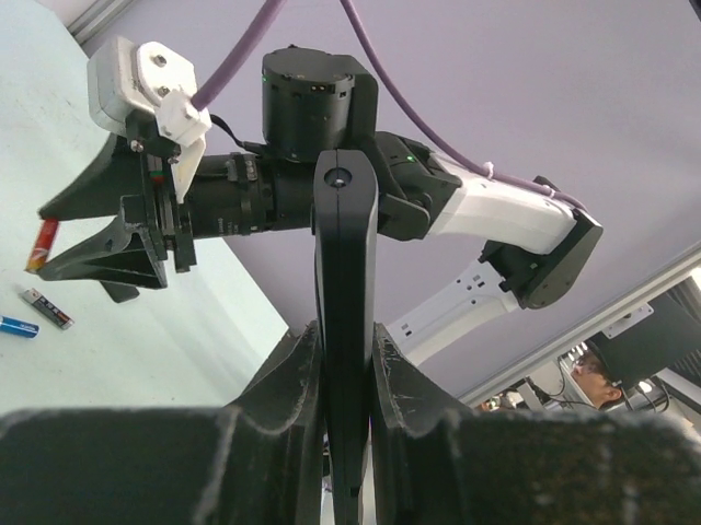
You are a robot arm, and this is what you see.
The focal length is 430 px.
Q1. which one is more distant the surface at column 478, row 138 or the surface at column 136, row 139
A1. surface at column 478, row 138

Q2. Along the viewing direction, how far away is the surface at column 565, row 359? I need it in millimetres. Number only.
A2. 959

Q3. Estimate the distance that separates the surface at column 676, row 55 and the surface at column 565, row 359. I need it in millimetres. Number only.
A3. 625

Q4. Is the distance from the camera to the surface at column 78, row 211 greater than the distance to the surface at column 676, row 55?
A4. No.

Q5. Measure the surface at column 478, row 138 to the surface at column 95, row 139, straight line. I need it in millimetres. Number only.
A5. 626

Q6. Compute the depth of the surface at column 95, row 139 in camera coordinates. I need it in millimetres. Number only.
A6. 601

